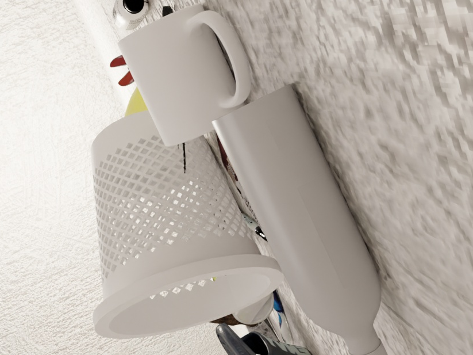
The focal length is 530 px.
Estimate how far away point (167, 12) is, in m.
0.516
